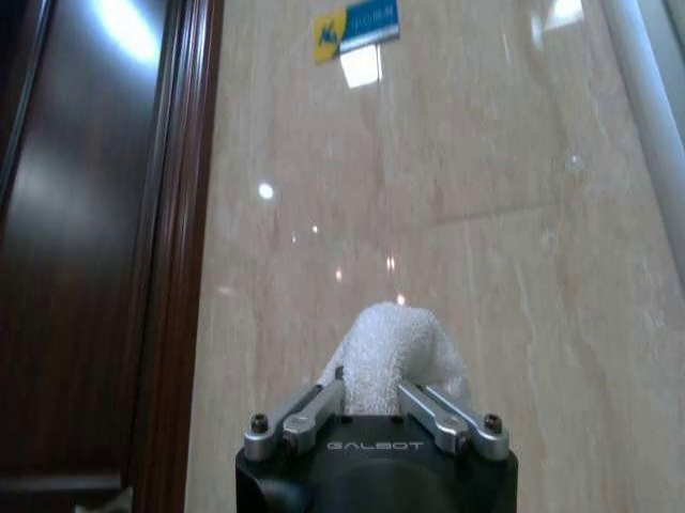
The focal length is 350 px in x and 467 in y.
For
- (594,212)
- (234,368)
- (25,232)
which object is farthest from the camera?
(25,232)

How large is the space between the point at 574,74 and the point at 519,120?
6.4cm

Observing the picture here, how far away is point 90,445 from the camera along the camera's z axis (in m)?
0.553

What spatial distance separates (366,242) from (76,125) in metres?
0.719

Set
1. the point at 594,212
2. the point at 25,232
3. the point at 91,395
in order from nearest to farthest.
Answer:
the point at 594,212 < the point at 91,395 < the point at 25,232

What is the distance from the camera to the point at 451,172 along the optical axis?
0.382 meters

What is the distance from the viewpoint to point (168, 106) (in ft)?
2.205

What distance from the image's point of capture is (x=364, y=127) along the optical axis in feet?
1.432

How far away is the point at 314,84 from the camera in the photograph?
48.0 centimetres

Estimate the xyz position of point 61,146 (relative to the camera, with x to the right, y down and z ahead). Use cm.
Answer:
(-60.5, -18.6, 73.6)

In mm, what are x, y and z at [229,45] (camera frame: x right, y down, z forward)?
(-179, -253, 536)

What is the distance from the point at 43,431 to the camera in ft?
1.918

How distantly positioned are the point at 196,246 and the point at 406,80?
0.311 metres

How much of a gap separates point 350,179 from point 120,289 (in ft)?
1.494

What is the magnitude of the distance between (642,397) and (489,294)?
0.129m

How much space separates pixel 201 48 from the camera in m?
0.528

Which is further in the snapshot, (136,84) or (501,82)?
(136,84)

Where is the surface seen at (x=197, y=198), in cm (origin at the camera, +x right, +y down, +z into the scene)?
(-19.8, -6.5, 46.4)

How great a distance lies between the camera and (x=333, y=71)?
1.559 ft

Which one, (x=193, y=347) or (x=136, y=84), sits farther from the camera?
(x=136, y=84)

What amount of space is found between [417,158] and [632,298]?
0.734ft

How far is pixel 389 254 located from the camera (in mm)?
382
